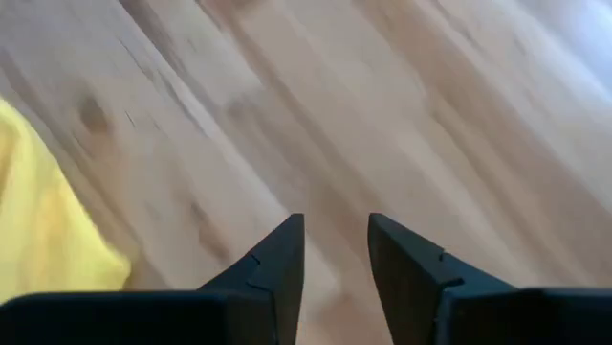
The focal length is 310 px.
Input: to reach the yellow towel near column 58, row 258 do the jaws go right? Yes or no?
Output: No.
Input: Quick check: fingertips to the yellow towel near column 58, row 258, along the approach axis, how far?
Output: About 5.7 cm.
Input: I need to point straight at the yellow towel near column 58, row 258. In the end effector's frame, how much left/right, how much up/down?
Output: Left 16.0 cm, down 5.4 cm.
